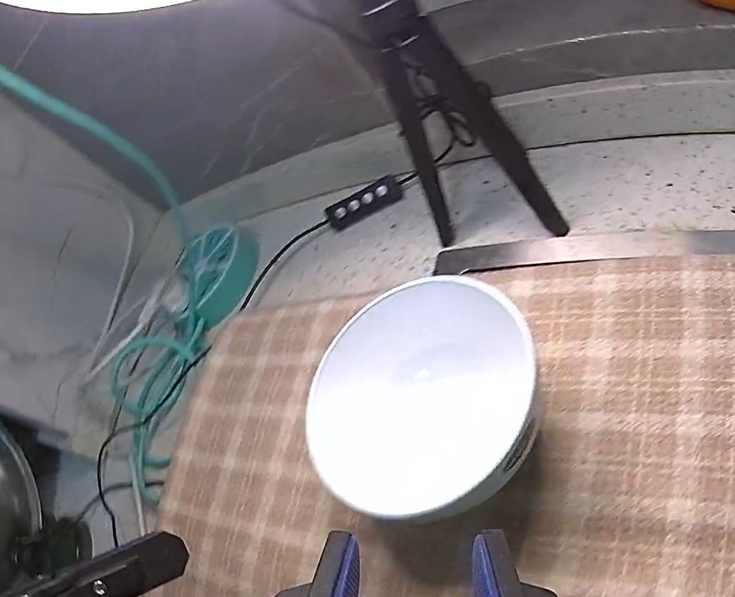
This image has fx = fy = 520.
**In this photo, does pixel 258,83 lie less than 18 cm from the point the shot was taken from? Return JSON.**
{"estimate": false}

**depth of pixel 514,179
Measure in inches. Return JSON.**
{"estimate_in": 11.9}

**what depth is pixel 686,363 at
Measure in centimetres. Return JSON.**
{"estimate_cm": 20.7}

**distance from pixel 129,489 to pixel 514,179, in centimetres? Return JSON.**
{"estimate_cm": 44.5}

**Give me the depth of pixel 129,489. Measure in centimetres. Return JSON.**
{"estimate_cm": 45.5}

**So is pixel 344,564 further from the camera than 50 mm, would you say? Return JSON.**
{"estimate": true}

